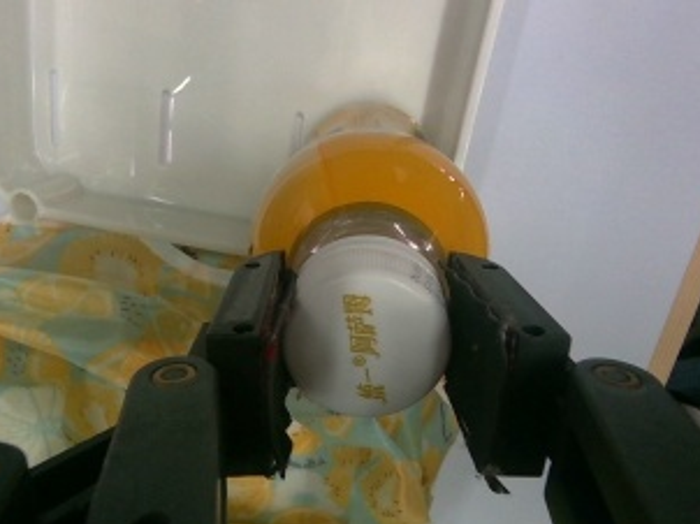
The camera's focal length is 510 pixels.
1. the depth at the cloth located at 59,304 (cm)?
16.1 cm
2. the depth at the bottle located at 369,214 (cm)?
12.1 cm
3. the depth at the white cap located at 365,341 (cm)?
9.2 cm
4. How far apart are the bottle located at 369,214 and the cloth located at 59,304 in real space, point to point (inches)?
4.2 in
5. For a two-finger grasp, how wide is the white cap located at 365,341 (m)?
0.029 m
